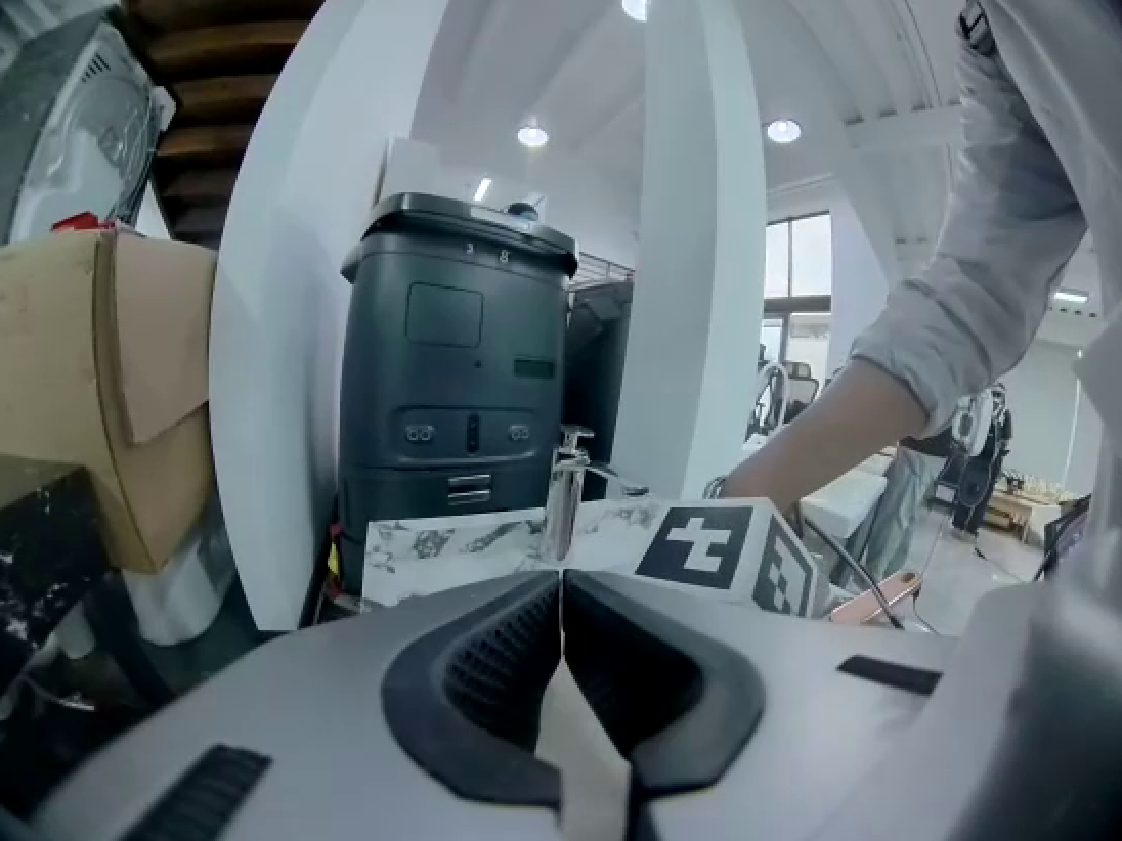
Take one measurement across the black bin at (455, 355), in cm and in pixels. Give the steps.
Real size ~ 52.8 cm
Edges: (341, 390), (562, 396)
Apparent size = sqrt((562 - 341)**2 + (396 - 390)**2) = 221 px
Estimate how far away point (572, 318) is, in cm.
113.9
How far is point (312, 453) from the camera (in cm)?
75.7
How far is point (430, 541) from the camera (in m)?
0.342
